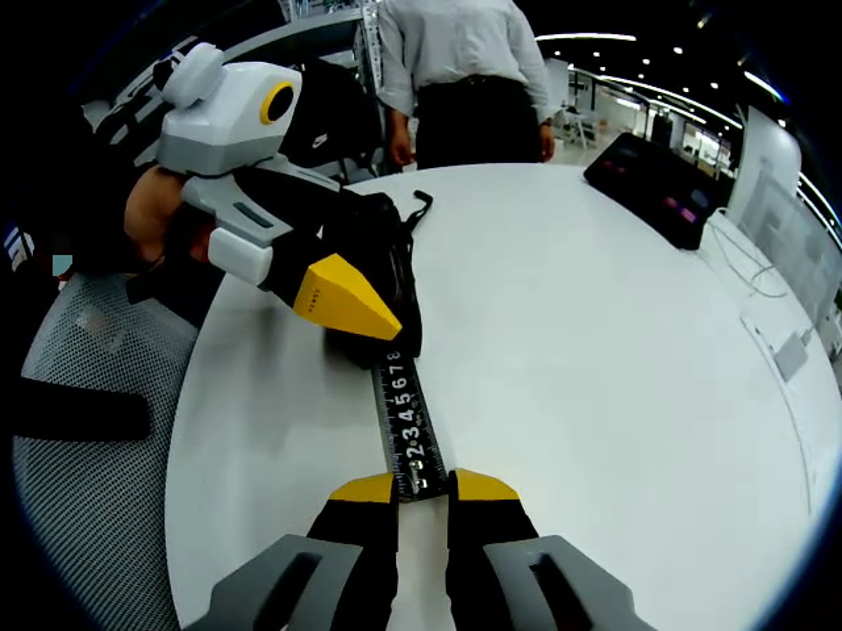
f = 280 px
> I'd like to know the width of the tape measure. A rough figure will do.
1 inch
